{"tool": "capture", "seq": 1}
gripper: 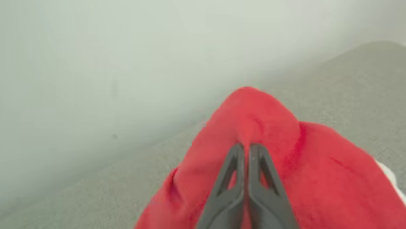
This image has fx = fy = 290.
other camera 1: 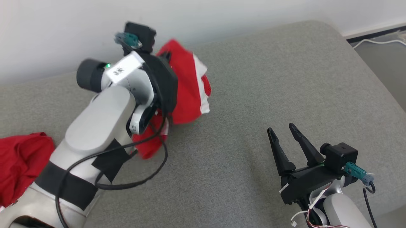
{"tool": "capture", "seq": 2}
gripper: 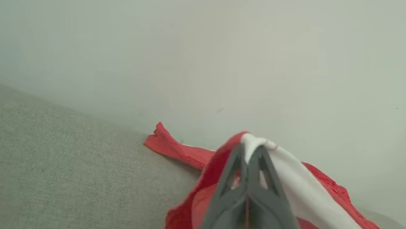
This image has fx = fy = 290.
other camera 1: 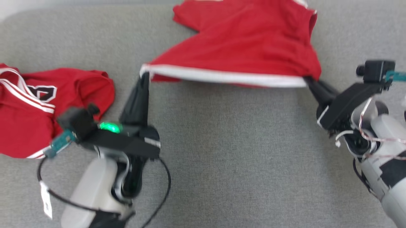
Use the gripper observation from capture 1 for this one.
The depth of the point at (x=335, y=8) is 56 centimeters.
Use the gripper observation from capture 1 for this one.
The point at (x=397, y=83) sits 44 centimeters from the camera.
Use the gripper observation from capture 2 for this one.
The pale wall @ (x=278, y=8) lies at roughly 44 centimeters from the camera.
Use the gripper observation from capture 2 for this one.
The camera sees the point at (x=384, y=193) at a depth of 76 centimeters.
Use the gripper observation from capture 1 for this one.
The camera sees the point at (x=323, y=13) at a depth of 55 centimeters.
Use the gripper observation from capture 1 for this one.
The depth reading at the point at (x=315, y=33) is 57 centimeters.
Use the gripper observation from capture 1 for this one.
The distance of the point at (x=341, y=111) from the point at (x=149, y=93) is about 29 centimeters.
